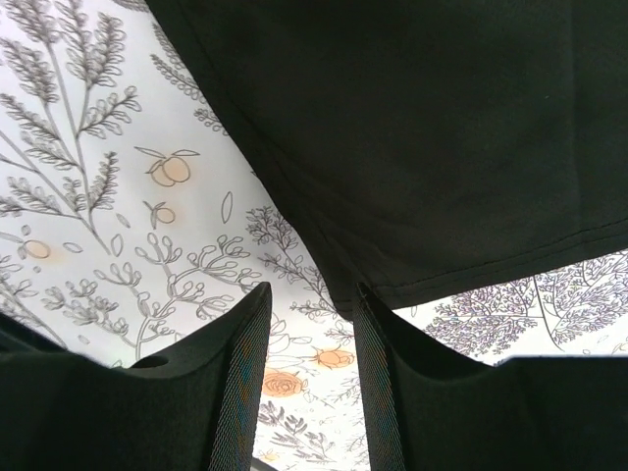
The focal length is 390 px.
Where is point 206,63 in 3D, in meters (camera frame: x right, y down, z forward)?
(-0.030, -0.049, 0.107)

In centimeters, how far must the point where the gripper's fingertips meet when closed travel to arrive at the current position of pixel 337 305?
3.1

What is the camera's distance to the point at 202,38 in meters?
0.103

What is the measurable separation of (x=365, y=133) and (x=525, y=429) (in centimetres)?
10.3

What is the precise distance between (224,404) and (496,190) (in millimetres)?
117

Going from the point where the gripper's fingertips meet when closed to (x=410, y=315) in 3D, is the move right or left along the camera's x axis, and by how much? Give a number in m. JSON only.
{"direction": "right", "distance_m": 0.047}

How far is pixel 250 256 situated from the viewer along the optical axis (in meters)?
0.155

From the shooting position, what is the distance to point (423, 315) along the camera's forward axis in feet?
0.604

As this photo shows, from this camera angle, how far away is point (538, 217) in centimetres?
14.7

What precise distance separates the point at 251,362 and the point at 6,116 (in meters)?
0.103

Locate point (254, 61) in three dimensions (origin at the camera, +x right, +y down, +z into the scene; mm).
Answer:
(-17, -50, 107)

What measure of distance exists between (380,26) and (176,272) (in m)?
0.117

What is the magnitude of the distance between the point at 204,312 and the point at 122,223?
0.185 feet

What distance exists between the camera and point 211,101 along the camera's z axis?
0.374 feet

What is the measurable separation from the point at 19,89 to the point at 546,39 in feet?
0.492

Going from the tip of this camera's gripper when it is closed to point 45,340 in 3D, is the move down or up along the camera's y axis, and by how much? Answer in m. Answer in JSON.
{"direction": "down", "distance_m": 0.029}

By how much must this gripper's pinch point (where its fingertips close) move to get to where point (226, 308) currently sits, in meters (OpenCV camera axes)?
(-0.039, 0.012, 0.026)

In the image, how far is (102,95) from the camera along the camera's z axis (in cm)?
11.2

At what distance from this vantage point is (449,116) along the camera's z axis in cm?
12.0

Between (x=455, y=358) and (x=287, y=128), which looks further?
(x=287, y=128)

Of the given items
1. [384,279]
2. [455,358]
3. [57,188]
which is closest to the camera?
[455,358]

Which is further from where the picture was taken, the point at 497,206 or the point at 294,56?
the point at 497,206

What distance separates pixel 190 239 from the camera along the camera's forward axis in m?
0.148

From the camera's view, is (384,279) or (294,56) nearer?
(294,56)

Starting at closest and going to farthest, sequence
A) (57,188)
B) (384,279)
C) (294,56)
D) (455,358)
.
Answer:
(455,358) < (294,56) < (57,188) < (384,279)

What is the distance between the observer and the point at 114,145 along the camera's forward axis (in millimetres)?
122

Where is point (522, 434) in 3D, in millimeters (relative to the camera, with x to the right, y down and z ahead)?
(18, 17, 33)
